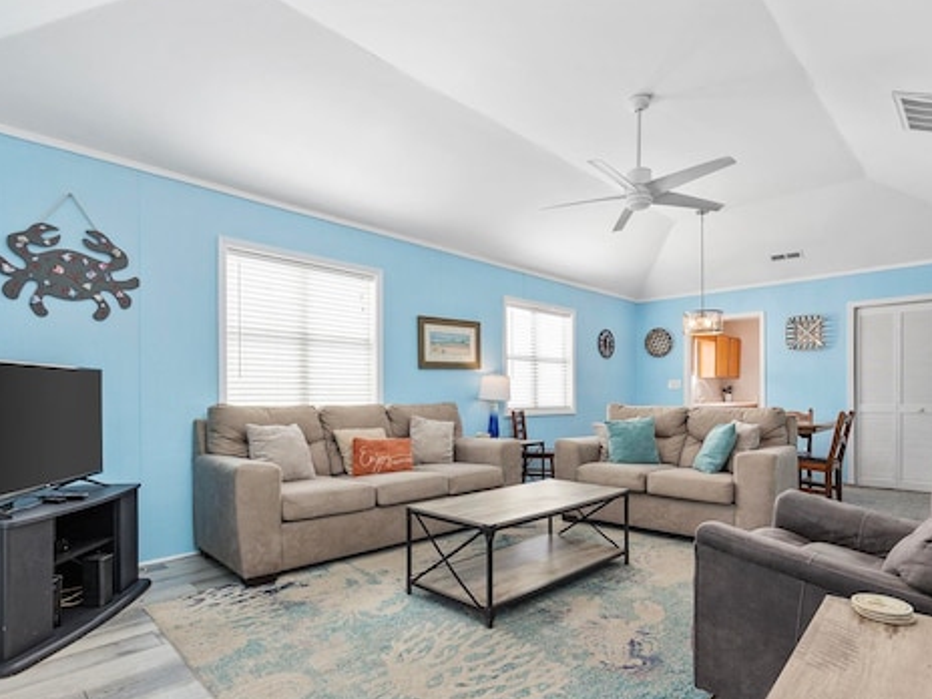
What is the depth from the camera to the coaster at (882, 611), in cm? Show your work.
Edge pixels: (850, 601), (915, 616)
True size parallel to the image plane: about 15.3 cm
Size in pixels = sqrt((915 - 850)^2 + (616 - 601)^2) = 67 px
Focal length: about 550 px
Depth = focal length * true size / size in pixels = 550 * 15.3 / 67 = 125.6 cm
